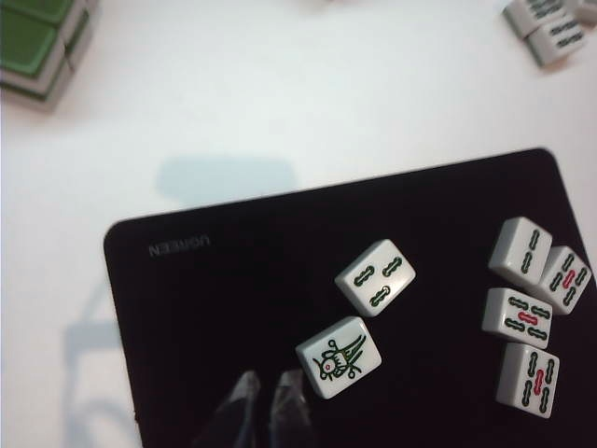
[request] Ignoring left-right and up-down, how far ahead of the fingers along the tool axis is the bird tile?
(A) 0.244m (B) 0.120m
[reply] (B)
[request] Figure out whether the bird tile lies left or right of the hand.
(A) right (B) left
[reply] (A)
